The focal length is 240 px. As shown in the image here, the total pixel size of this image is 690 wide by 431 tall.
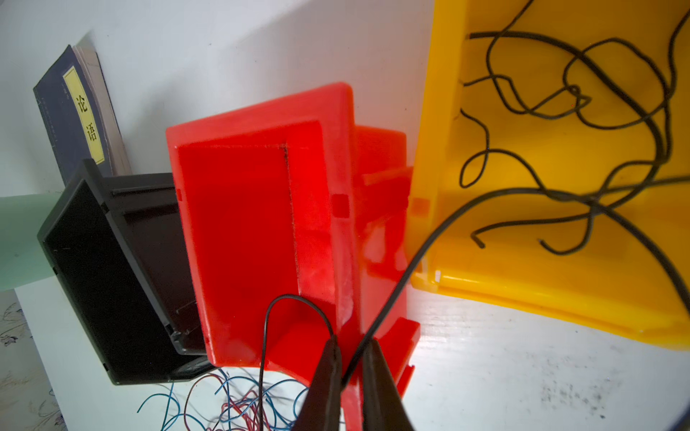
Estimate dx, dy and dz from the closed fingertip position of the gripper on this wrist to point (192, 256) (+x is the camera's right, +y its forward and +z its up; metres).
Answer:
(-0.095, 0.052, 0.026)

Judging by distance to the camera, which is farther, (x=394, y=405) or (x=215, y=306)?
(x=215, y=306)

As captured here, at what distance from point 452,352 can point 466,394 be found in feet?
0.106

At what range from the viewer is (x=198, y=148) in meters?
0.138

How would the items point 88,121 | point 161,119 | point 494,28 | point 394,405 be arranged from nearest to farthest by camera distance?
1. point 394,405
2. point 494,28
3. point 161,119
4. point 88,121

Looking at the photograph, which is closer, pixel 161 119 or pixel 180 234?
pixel 180 234

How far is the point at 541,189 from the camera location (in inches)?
5.46

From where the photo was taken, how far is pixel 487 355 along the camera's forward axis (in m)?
0.170

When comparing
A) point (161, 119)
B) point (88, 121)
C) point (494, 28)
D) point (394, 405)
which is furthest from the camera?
point (88, 121)

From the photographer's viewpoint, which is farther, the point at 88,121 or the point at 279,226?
the point at 88,121

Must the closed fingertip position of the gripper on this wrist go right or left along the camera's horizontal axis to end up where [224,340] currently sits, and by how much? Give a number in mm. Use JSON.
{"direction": "left", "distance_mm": 81}

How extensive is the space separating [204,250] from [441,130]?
0.476 feet

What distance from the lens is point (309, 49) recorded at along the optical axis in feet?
0.570

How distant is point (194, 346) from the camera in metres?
0.167

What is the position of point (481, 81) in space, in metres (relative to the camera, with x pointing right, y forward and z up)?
(0.077, 0.139, 0.071)

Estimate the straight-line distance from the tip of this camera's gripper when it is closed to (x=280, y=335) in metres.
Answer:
0.115

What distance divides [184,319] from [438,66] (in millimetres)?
203

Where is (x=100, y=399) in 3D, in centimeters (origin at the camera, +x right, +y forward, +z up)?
(-42.6, 41.6, -29.8)

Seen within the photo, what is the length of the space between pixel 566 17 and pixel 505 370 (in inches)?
7.86

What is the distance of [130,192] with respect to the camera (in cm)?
17.7

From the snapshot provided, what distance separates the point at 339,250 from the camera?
0.294 ft

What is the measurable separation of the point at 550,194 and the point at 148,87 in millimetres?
343

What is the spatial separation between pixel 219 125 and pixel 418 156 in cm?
9.2

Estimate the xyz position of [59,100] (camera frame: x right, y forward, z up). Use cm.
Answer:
(-32.8, 27.6, 12.1)

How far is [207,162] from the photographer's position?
0.474 ft

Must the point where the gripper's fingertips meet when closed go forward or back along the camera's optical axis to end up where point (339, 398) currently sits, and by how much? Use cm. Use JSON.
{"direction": "back", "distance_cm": 1.9}

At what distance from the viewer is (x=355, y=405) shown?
0.094m
